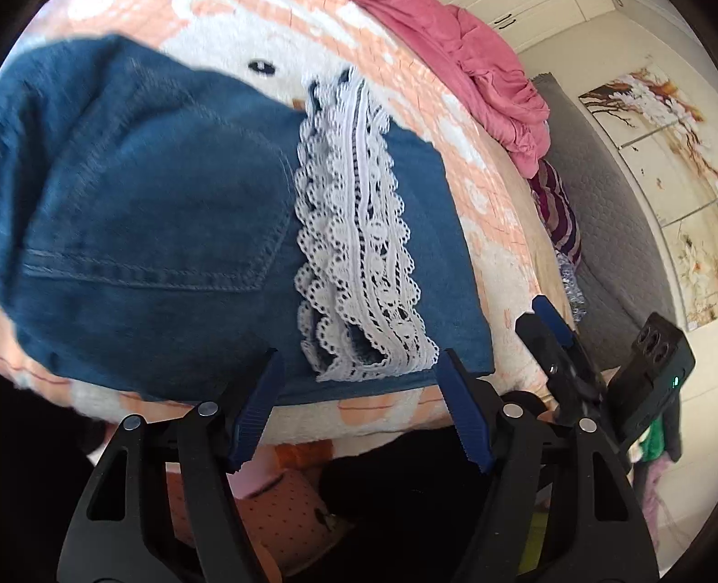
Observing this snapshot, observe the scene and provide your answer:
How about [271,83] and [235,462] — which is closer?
[235,462]

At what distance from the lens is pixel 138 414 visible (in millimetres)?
90

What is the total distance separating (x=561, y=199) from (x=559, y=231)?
0.22 metres

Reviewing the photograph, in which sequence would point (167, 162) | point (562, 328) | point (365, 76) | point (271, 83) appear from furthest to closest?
point (365, 76)
point (562, 328)
point (271, 83)
point (167, 162)

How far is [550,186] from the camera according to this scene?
40.94 inches

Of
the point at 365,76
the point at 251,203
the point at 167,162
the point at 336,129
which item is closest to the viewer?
the point at 167,162

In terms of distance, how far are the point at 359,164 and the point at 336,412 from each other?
14.8 cm

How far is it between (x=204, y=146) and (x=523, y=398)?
0.41 metres

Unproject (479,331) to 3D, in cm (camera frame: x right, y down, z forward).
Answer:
(10.3, 3.4, 22.3)

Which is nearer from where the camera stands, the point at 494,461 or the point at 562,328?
the point at 494,461

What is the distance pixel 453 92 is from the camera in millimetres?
648

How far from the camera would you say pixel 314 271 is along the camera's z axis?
0.13 metres

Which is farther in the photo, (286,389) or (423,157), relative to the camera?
(423,157)

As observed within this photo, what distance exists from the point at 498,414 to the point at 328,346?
7.6 centimetres

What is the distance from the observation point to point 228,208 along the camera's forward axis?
10.5 cm

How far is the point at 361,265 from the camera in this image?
142 millimetres

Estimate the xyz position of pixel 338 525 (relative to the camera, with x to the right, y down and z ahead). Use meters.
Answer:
(-0.031, 0.368, 0.324)

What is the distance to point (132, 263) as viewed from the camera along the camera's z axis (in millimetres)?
69

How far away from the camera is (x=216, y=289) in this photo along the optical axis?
0.10 metres

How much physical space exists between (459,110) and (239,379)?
2.352ft

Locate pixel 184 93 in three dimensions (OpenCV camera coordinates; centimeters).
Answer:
(-8.5, -9.6, 9.1)

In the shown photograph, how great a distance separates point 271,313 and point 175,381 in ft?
0.17

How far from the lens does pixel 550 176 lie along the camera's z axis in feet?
3.45
